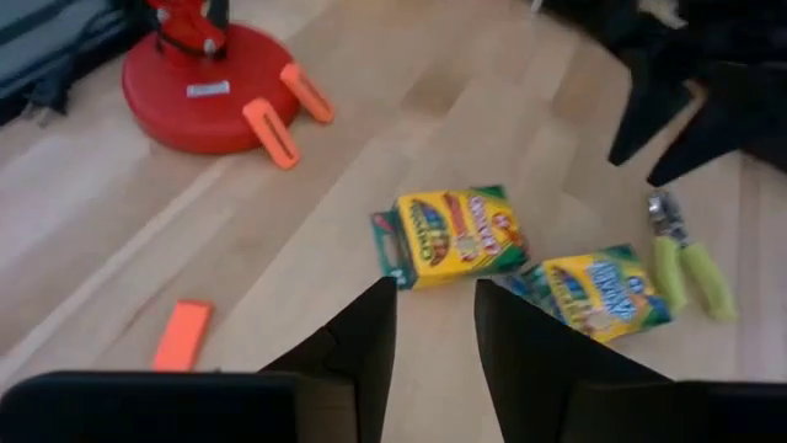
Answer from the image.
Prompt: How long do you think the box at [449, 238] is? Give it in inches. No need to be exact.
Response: 5

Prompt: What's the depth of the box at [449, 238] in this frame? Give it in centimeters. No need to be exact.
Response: 31

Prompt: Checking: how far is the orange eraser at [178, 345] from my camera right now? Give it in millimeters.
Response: 253

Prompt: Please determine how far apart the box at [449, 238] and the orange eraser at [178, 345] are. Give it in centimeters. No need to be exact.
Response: 20

